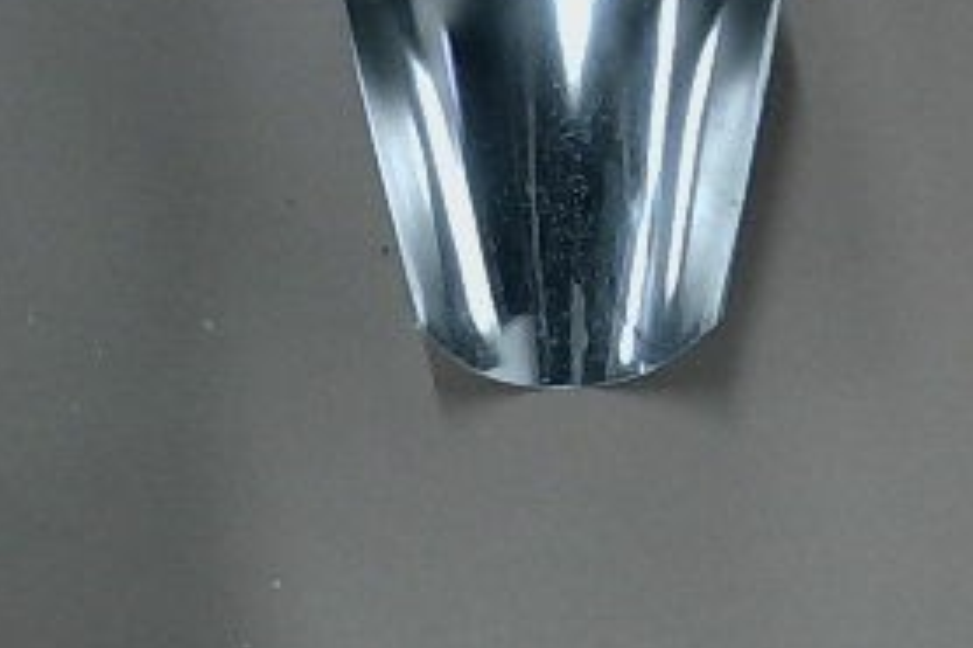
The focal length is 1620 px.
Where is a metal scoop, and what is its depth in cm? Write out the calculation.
Position in the image: (568, 64)
Edges: (344, 0), (782, 0)
Apparent span = 782 - 344 = 438 px
True span: about 9.4 cm
Depth = focal length * true span / apparent span = 1620 * 9.4 / 438 = 34.8 cm
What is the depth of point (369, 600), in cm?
38.3
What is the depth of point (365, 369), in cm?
38.5
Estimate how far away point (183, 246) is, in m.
0.389
